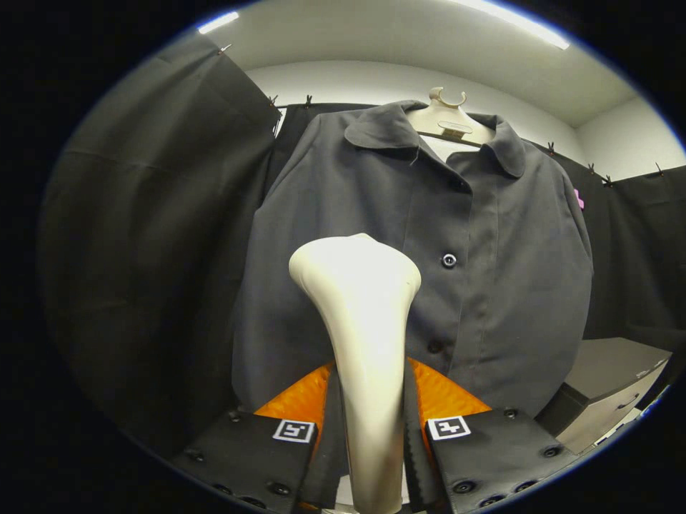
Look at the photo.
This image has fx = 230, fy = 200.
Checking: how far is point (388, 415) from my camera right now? About 9 centimeters from the camera.
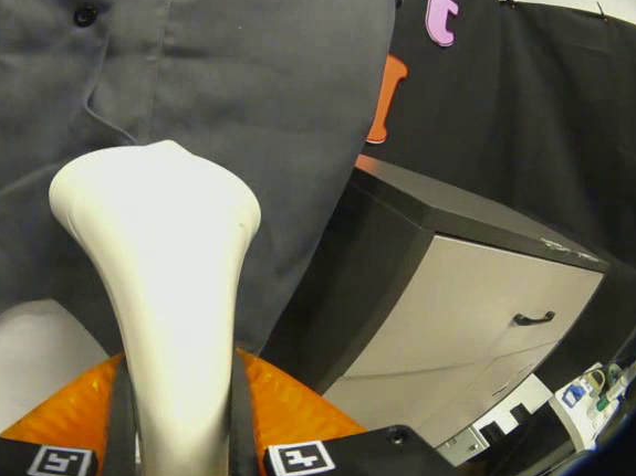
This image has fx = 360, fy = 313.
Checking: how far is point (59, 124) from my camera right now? About 17 centimeters from the camera.
